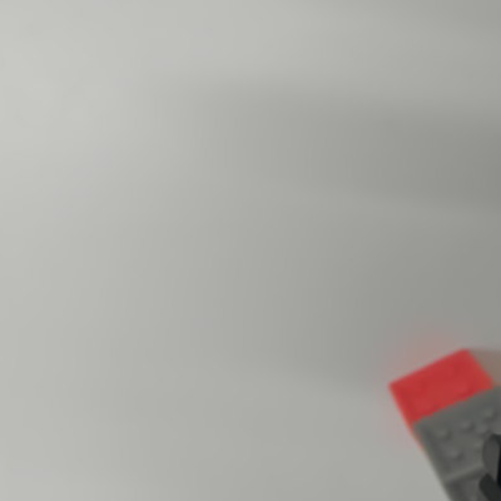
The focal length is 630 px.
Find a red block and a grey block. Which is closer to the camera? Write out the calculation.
Red block: pixel (449, 381), depth: about 38.3 cm
Grey block: pixel (454, 435), depth: about 33.5 cm
Comparison: 33.5 < 38.3
Closer: grey block
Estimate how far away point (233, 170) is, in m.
0.37
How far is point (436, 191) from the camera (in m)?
0.37
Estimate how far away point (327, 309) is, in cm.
39.5
